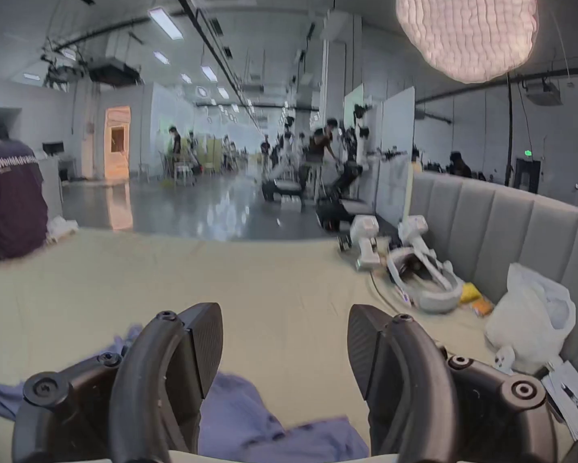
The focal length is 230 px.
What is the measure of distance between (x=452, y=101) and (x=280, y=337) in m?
8.69

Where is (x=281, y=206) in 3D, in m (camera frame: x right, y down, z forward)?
(-0.116, -0.399, 3.623)

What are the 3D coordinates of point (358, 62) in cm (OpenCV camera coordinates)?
(190.9, -449.0, 486.0)

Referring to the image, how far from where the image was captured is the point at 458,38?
0.65 metres

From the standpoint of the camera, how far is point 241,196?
4.38 meters

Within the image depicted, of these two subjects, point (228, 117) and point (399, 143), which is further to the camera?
point (228, 117)

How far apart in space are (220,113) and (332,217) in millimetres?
5886

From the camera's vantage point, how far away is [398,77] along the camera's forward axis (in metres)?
5.64

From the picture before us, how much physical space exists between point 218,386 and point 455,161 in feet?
15.34

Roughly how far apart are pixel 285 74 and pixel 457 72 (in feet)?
23.53

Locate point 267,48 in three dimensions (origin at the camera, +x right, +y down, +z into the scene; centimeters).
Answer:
(-68.4, -569.7, 565.0)

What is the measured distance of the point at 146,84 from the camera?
502.1 centimetres

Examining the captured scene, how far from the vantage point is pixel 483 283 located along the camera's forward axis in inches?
22.79

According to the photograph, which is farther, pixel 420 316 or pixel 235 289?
pixel 235 289

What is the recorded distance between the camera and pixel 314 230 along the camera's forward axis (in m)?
2.73

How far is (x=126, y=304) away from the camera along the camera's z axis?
497mm

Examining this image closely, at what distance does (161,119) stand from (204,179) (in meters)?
2.52

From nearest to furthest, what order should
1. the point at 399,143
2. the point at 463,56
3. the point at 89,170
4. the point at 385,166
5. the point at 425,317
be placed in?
the point at 425,317
the point at 463,56
the point at 399,143
the point at 385,166
the point at 89,170

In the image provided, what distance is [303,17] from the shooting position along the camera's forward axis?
4300 mm

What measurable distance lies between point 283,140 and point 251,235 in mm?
2029

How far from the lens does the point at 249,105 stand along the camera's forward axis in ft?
21.21

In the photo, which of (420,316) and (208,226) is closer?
(420,316)

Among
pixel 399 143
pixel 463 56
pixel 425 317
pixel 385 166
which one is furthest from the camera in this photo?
pixel 385 166
